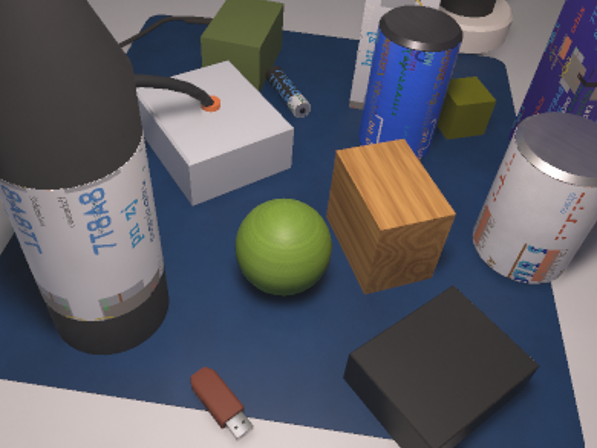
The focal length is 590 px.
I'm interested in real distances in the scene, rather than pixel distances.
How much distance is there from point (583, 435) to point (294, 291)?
0.200m

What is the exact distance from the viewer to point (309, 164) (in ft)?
1.694

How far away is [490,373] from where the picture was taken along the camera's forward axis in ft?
1.165

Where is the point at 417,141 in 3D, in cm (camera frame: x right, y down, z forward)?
(10.2, -7.1, 50.1)

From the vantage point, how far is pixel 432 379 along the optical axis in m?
0.350

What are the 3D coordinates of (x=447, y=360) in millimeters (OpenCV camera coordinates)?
(90, 82, 359)

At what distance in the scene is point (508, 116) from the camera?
22.94 inches

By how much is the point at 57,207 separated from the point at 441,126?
1.258 ft

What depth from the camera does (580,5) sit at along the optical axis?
435 millimetres

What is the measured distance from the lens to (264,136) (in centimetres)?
46.5

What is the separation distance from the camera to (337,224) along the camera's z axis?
0.453m

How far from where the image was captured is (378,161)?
0.419m

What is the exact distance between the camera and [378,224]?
0.378 meters

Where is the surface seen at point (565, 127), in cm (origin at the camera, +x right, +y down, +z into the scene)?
(18.0, -6.5, 39.5)
